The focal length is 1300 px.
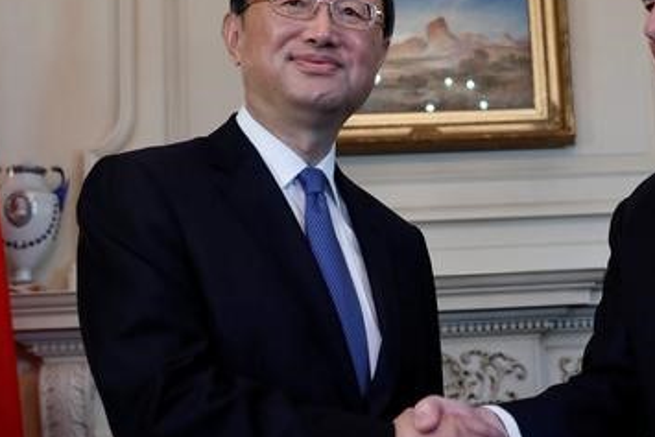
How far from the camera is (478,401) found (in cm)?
445

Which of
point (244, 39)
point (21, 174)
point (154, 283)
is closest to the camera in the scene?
point (154, 283)

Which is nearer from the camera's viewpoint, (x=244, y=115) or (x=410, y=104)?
(x=244, y=115)

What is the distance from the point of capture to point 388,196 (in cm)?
465

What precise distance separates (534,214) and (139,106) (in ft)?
4.77

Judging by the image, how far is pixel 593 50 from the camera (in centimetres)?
478

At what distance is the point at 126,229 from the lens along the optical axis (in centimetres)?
203

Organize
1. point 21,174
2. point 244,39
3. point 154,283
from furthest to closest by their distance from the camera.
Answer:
point 21,174
point 244,39
point 154,283

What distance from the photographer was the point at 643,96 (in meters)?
4.74

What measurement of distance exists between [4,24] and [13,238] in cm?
85

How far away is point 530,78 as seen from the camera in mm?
4726

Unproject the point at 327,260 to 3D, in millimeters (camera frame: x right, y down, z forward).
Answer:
(1, 68, 2113)

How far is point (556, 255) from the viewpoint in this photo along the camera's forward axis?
4.62 m

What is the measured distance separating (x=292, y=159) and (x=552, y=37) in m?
2.75

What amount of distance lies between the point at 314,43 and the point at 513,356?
2.50m

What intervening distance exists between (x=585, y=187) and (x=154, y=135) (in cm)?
155

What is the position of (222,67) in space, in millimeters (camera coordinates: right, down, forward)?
(-375, -546, 4766)

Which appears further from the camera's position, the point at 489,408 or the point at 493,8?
the point at 493,8

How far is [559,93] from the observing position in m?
4.68

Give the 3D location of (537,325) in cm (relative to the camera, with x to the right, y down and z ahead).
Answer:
(73, 37, 447)

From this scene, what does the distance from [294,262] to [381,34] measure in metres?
0.51

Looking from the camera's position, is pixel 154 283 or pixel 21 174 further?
pixel 21 174

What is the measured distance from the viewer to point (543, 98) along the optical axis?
4.70 metres
